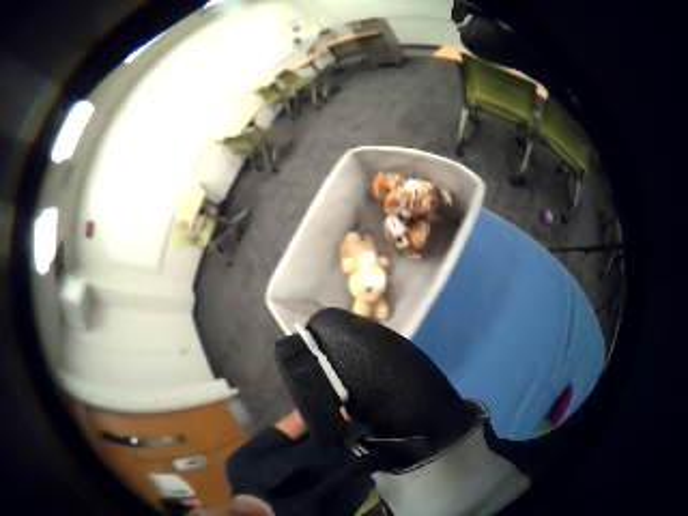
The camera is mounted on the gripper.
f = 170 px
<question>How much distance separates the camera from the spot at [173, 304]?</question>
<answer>The spot at [173, 304] sits about 90.5 inches away.</answer>
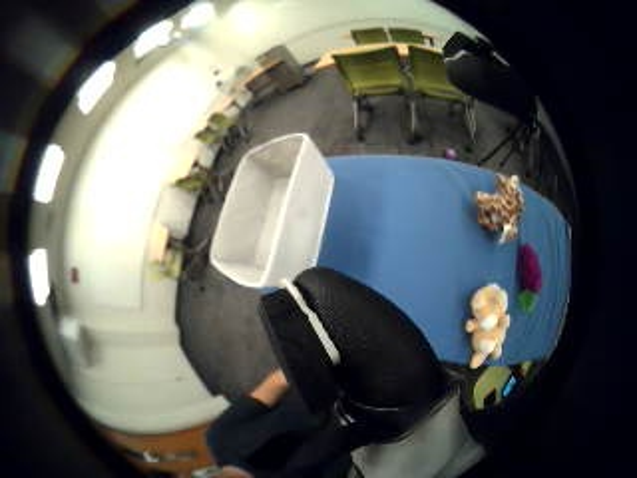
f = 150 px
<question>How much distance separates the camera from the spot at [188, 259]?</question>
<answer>The spot at [188, 259] sits about 87.6 inches away.</answer>
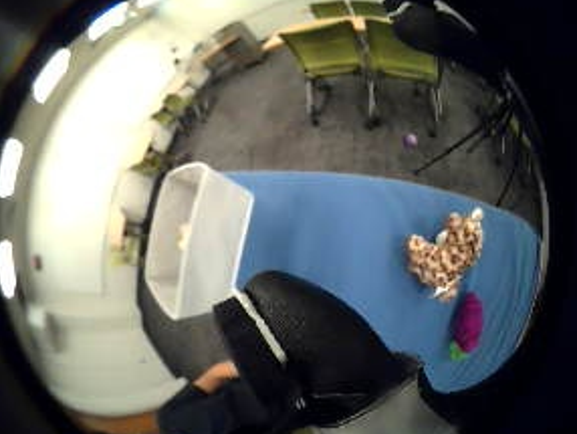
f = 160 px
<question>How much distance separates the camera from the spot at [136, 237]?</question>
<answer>The spot at [136, 237] sits about 59.0 inches away.</answer>
